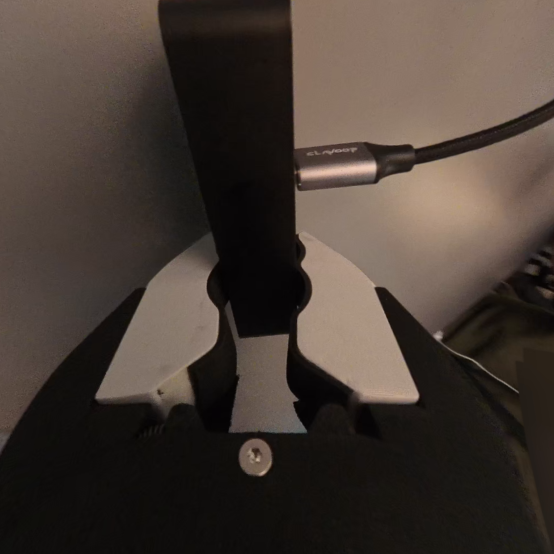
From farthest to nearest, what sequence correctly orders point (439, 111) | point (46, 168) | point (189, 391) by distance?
point (439, 111)
point (46, 168)
point (189, 391)

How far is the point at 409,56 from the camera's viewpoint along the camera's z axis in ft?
0.43

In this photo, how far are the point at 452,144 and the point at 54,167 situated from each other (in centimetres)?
14.0

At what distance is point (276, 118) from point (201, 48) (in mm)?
19

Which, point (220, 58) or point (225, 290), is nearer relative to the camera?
point (220, 58)

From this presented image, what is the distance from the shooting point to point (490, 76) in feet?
0.53

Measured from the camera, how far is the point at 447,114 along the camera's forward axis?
0.17m

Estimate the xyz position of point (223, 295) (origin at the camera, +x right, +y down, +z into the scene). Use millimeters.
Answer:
(-20, 6, 103)

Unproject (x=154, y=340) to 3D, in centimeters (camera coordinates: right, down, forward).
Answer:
(-3.2, 1.6, 7.6)

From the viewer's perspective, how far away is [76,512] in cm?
4.6

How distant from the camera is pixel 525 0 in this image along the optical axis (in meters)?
0.14

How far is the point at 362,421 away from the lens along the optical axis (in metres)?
0.07

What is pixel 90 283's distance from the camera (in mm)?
128

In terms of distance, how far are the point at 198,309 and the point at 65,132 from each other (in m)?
0.07

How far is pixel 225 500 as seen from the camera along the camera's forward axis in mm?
48

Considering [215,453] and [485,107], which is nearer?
[215,453]

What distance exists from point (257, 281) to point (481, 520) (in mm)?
73

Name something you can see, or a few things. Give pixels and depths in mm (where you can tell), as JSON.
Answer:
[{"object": "pale table", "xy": [30, 133], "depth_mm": 86}, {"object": "black USB hub", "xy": [233, 133], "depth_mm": 63}, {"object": "grey metal USB plug", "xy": [336, 166], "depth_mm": 88}, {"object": "black braided cable", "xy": [521, 125]}]
